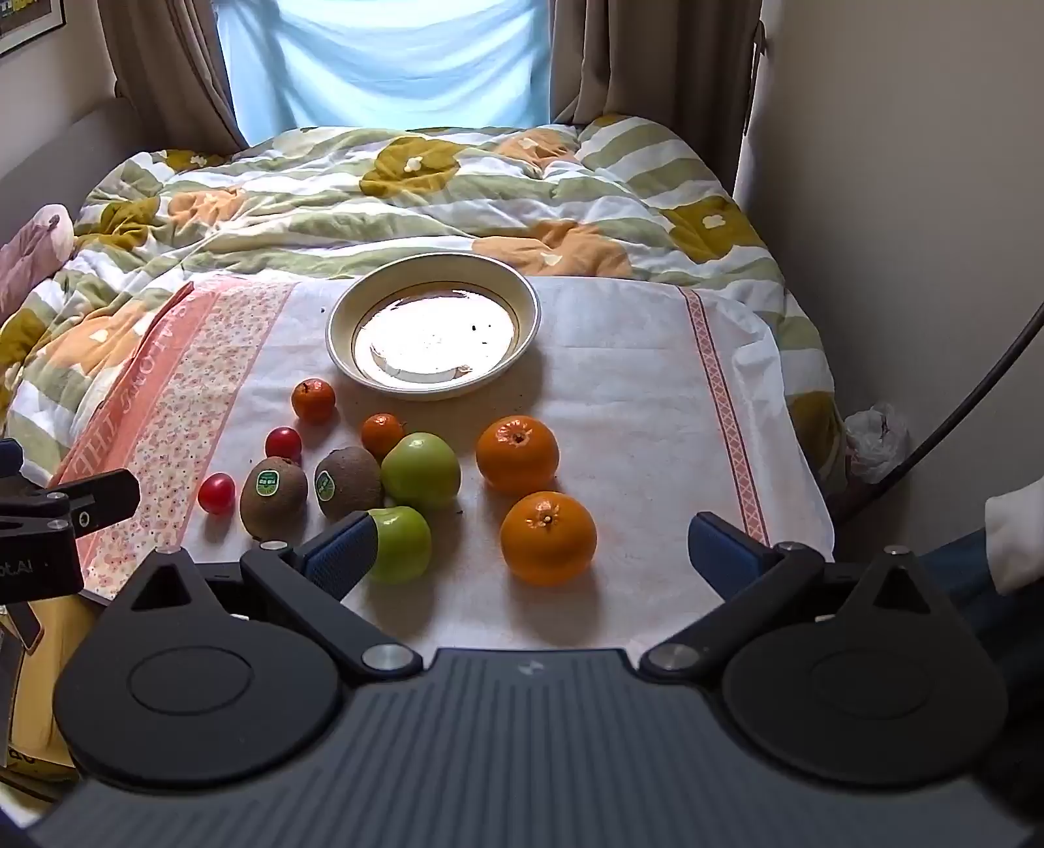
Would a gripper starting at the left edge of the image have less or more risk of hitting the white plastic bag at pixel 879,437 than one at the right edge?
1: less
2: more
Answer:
1: less
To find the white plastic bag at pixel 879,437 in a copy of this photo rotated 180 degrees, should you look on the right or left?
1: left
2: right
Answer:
1: left
